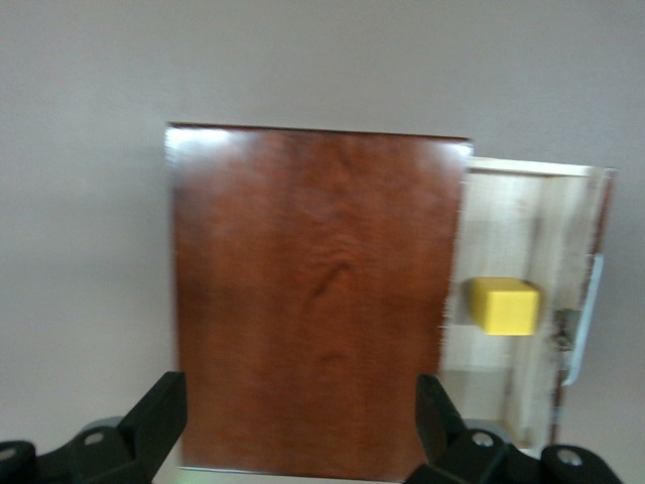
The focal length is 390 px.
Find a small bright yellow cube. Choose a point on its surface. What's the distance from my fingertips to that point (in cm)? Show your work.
Where the fingertips would meet: at (301, 394), depth ≈ 16.4 cm
Small bright yellow cube: at (505, 305), depth ≈ 40.3 cm
Ahead = object depth - fingertip depth = 40.3 - 16.4 = 23.9 cm
Right of the fingertips ≈ 19.7 cm
Down from the fingertips ≈ -0.1 cm
Straight-line distance = √(ahead² + right² + down²) = √(23.9² + 19.7² + (-0.1)²) = 31.0 cm
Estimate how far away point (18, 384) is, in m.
0.62
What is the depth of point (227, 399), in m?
0.38
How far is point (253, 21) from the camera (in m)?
0.51
